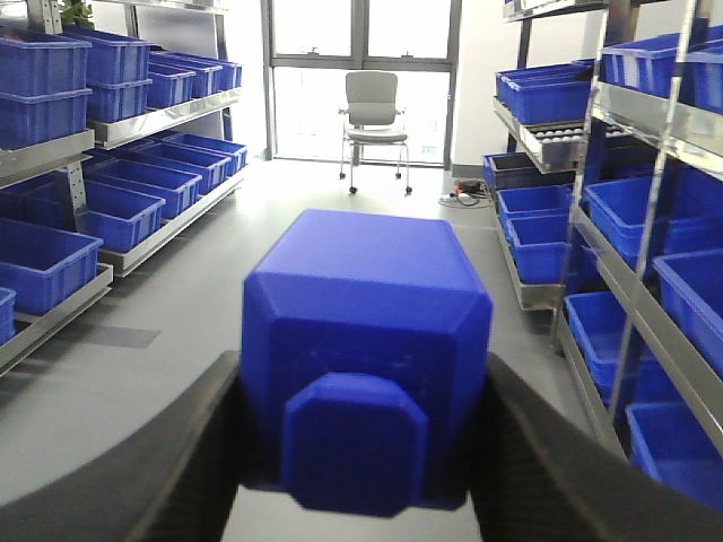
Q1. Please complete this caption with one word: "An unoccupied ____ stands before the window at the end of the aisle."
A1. Chair

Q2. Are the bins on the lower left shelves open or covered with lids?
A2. The bins on the lower left shelves are open at the top.

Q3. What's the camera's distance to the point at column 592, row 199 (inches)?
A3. 67.6 inches

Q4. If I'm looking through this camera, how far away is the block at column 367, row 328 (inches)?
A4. 3.7 inches

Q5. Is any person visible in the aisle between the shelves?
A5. No, nobody is visible.

